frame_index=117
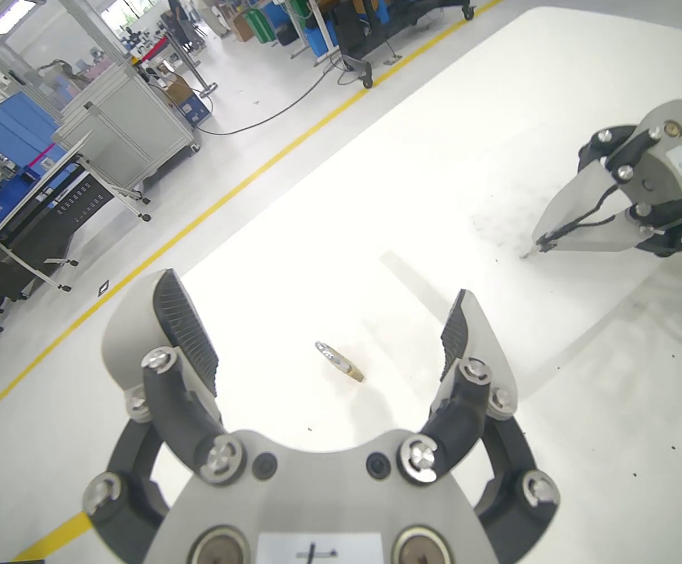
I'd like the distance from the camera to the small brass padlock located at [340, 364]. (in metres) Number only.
0.237
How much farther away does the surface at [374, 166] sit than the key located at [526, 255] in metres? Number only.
0.147
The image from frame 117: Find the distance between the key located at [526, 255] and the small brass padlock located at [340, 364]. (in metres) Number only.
0.212
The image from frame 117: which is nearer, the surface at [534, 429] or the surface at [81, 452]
surface at [534, 429]
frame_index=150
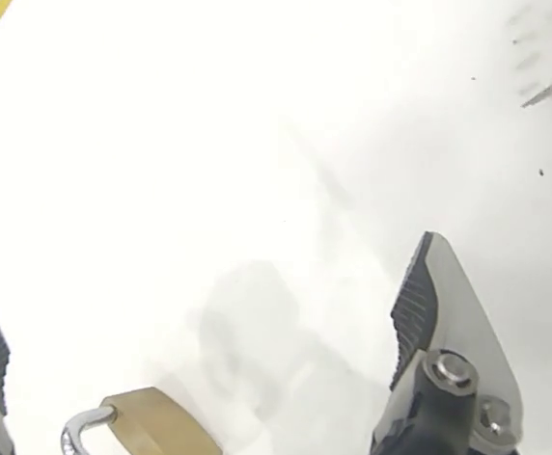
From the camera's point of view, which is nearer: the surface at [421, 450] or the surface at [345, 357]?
surface at [421, 450]
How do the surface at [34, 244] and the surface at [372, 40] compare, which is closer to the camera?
surface at [372, 40]
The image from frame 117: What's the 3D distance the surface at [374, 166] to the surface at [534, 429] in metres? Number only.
0.373
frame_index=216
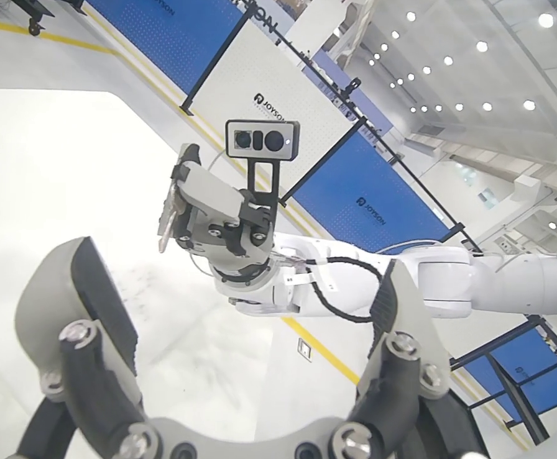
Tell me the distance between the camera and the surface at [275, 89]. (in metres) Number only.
2.942
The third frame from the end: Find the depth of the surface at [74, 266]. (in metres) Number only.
2.427
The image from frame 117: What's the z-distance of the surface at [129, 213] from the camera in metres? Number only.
2.473
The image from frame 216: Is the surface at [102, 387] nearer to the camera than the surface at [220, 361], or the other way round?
surface at [102, 387]
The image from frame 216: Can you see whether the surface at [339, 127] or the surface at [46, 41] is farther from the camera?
surface at [339, 127]
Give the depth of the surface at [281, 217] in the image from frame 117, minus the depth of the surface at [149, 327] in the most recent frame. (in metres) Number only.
0.099
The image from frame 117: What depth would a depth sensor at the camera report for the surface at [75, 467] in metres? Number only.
1.246
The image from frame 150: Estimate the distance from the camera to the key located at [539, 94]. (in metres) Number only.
0.162
